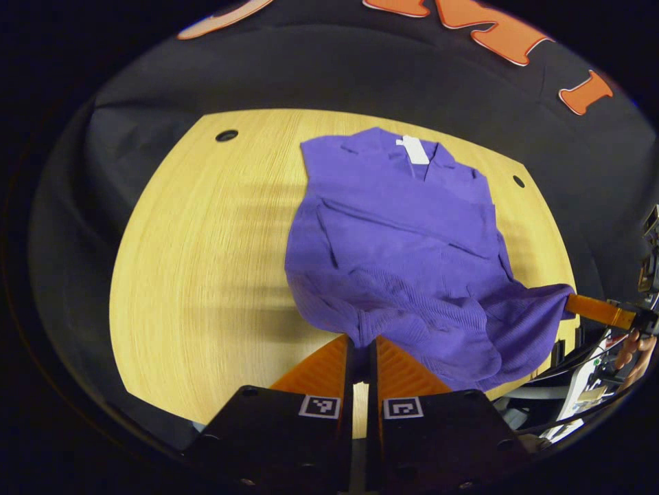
> is the wooden counter at (194, 274) closer than 40 cm to the camera
Return a boolean.
true
> which one closer to camera, point (323, 284) or point (442, 92)?
point (323, 284)
> Please compute the straight-line distance between the purple garment at (401, 248) and the wooden counter at (194, 274).
33.9 cm
